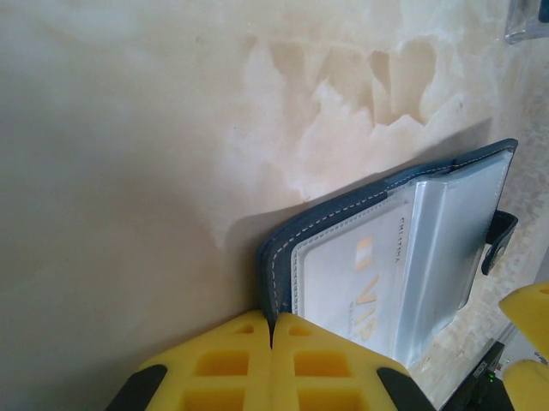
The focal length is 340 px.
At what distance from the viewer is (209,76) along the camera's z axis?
62 millimetres

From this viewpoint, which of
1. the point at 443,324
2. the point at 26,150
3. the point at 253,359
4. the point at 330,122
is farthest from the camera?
the point at 443,324

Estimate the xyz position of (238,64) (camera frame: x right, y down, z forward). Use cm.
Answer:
(-0.6, -2.8, 6.5)

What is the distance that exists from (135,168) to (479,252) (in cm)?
18.6

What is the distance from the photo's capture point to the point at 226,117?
6.7cm

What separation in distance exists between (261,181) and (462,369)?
15.48 inches

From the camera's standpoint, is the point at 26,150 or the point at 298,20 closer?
the point at 26,150

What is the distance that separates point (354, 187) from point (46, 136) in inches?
3.25

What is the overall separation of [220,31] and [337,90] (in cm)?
3.7

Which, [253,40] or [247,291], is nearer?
[253,40]

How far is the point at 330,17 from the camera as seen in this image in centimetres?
7.7

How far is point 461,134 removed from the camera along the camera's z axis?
0.151 m

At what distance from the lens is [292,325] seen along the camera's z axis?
8.2cm

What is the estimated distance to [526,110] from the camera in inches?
8.27

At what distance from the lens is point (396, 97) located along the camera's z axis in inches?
4.19

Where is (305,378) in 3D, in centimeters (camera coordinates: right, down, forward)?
(0.7, 3.0, 6.0)

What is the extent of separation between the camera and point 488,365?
0.431 meters

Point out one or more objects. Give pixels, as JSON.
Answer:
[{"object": "clear rack", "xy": [527, 20]}]
